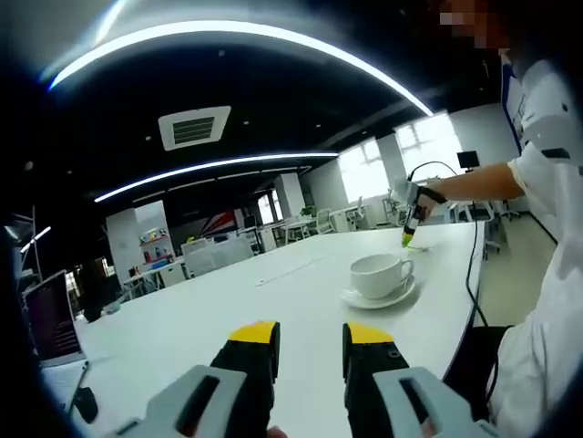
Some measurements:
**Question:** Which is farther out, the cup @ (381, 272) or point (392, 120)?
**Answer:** Point (392, 120)

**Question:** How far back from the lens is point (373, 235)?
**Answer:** 3.0 feet

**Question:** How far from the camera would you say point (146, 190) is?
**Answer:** 11.5 feet

